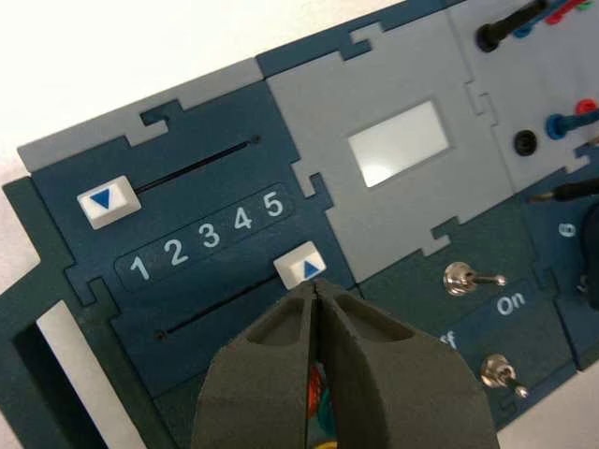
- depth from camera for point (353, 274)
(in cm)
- Maybe 18.5 centimetres.
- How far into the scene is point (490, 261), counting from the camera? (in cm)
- Depth: 20.8 centimetres.
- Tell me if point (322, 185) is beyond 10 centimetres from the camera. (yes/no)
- yes
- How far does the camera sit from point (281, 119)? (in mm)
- It's 174 millimetres away.
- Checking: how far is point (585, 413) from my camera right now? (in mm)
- 348 millimetres or so.
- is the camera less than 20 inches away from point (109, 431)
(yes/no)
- yes
